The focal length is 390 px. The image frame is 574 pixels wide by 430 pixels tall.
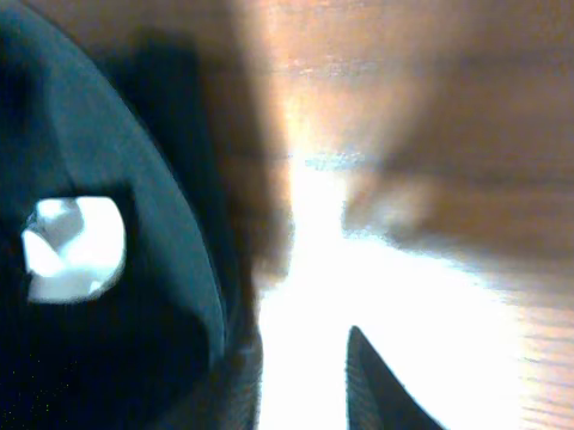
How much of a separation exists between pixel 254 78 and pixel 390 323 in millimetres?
86

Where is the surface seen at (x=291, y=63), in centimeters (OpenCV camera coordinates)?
(0.1, -4.3, 11.1)

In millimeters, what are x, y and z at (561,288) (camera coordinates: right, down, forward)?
(72, 19, 98)

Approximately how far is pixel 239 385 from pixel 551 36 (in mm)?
100

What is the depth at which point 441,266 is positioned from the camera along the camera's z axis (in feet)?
0.357

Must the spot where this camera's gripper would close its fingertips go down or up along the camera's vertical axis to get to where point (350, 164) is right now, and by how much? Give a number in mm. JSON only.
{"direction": "up", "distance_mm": 49}

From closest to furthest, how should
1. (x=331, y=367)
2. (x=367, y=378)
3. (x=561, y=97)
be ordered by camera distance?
(x=367, y=378) < (x=561, y=97) < (x=331, y=367)

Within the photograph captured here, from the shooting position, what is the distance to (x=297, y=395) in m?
0.141

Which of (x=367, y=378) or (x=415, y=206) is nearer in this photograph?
(x=367, y=378)

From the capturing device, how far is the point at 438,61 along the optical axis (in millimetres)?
96

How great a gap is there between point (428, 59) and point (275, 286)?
83mm

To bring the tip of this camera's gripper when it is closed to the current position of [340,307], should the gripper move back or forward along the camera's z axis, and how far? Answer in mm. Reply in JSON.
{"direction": "forward", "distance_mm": 30}

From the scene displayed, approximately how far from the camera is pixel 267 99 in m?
0.116

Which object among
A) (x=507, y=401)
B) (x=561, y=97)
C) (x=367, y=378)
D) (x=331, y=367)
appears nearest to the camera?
(x=367, y=378)

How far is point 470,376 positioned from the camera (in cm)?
11.4

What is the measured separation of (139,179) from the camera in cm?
12.5

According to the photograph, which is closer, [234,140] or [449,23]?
[449,23]

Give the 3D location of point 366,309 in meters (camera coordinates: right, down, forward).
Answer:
(0.025, 0.030, 0.122)

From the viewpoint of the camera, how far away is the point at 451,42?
9.4 centimetres

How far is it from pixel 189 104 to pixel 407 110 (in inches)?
2.71

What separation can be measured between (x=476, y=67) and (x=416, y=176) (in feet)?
0.100

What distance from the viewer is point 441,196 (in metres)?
0.104

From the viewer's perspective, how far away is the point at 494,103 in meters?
0.093

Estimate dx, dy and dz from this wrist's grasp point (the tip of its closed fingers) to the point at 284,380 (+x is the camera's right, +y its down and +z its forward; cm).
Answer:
(-0.5, 2.6, 4.7)

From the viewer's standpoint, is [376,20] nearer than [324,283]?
Yes

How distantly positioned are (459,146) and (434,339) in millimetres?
58

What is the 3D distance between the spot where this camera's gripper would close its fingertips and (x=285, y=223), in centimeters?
4.4
